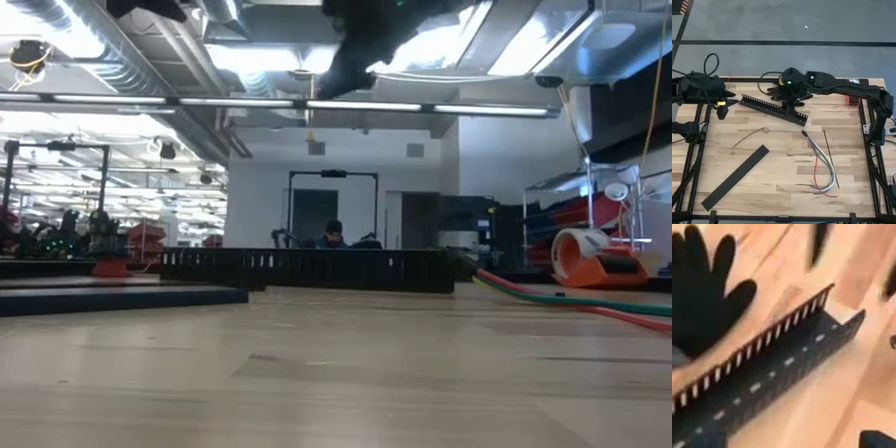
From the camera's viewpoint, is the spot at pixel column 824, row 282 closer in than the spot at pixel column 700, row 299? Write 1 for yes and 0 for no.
0

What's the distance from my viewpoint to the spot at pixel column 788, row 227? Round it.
About 66 cm

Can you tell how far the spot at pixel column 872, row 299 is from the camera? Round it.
About 60 cm

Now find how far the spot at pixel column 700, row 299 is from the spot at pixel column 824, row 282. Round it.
About 17 cm

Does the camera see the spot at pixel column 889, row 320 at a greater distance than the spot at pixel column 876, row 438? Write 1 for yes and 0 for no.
1

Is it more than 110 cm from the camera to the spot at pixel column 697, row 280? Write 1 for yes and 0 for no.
0

